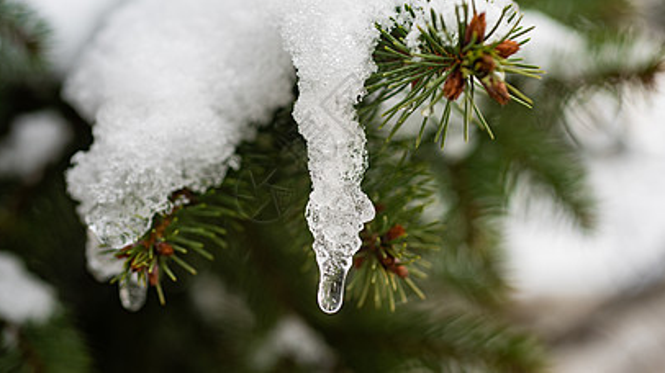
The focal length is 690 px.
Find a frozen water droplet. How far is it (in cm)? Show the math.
Position in the image: (331, 283)
Edge pixels: (326, 313), (334, 259)
Span in pixels = √((334 − 326)² + (313 − 259)²) = 55 px
Physical span ≈ 1.8 cm
Depth = focal length × physical span / span in pixels = 690 × 1.8 / 55 = 22.6 cm
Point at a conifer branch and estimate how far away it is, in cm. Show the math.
Position in the image: (446, 59)
Edge pixels: (364, 107), (520, 20)
Span in pixels = √((520 − 364)² + (107 − 20)²) = 179 px
Physical span ≈ 5.4 cm
Depth = focal length × physical span / span in pixels = 690 × 5.4 / 179 = 20.8 cm
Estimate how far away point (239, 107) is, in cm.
26.8
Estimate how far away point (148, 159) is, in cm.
24.8
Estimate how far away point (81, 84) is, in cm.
29.9
